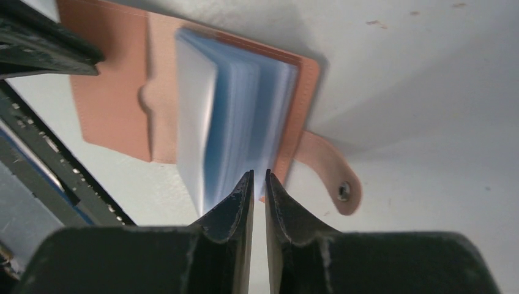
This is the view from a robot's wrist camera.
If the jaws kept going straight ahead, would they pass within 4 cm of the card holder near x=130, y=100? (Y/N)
N

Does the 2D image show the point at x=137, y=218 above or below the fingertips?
below

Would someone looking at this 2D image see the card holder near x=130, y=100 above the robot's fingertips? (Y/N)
Y

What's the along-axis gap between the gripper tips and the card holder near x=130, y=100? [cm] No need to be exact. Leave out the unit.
5

